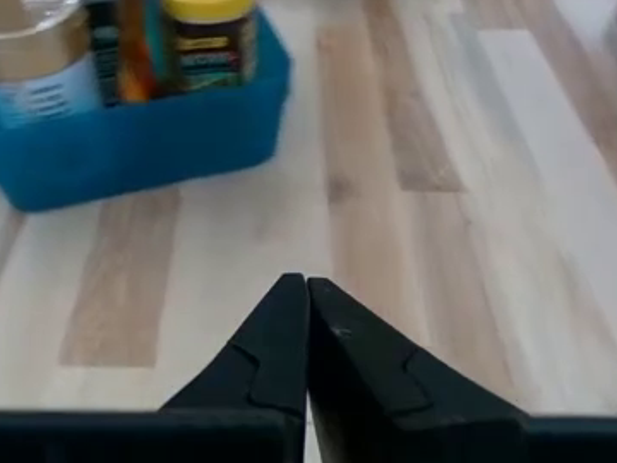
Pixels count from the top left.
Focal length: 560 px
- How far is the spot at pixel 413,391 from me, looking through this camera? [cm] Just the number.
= 6.5
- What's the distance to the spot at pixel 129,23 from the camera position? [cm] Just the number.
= 27.4
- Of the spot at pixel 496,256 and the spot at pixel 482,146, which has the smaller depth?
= spot at pixel 496,256
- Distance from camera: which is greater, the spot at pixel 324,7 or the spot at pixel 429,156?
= spot at pixel 324,7
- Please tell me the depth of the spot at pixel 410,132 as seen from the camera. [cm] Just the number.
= 37.6
